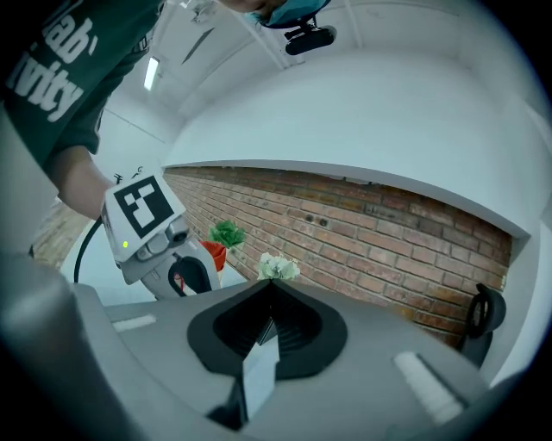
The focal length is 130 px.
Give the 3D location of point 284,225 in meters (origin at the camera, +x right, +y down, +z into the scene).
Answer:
(0.055, 0.039, 0.674)

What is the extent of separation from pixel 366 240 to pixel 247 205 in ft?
2.300

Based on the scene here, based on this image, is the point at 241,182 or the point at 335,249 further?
the point at 241,182

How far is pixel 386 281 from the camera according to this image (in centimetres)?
37.7

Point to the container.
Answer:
(213, 254)

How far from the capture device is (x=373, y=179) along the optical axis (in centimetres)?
44.0

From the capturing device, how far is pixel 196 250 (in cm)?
16.8

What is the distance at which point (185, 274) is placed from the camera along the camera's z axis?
0.163 m

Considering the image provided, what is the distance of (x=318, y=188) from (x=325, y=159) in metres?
0.159

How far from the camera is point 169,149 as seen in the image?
2926 millimetres

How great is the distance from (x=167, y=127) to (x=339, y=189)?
468.9 cm

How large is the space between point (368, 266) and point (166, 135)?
4.882 metres

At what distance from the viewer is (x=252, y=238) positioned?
0.760 meters

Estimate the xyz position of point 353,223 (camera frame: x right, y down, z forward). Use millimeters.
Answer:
(337, 25, 504)

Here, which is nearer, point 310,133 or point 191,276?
point 191,276

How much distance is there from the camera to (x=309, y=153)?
547mm

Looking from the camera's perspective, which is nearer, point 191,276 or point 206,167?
point 191,276

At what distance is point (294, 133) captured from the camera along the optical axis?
2.060 feet
